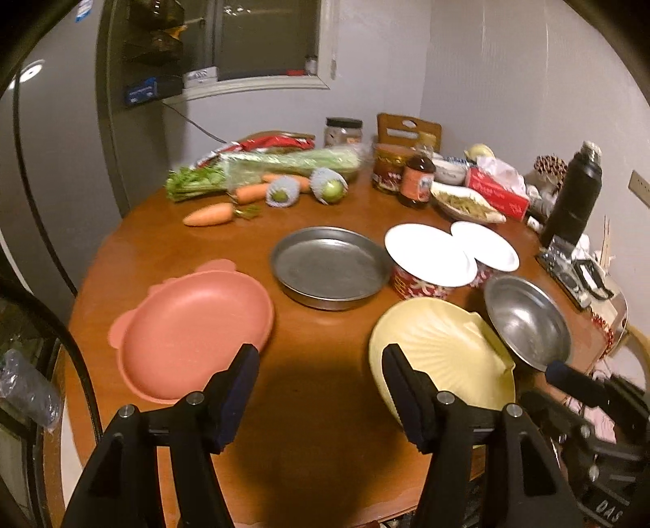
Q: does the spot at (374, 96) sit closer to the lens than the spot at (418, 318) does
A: no
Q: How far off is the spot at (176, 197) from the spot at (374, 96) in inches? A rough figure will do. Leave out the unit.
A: 53
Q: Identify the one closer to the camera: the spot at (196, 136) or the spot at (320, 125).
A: spot at (196, 136)
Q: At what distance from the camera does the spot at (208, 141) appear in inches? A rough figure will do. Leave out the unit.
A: 44
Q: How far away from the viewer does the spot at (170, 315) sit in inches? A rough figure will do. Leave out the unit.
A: 9
